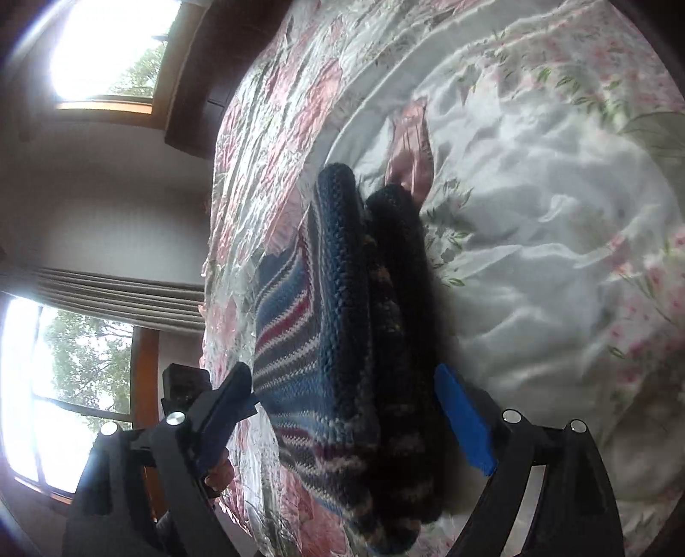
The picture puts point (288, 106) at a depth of 55 centimetres.
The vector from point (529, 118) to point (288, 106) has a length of 65 centimetres.
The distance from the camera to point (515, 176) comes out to 10 centimetres.
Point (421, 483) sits 10 centimetres from the camera.
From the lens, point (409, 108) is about 17 centimetres away.
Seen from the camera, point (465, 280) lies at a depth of 13 centimetres.
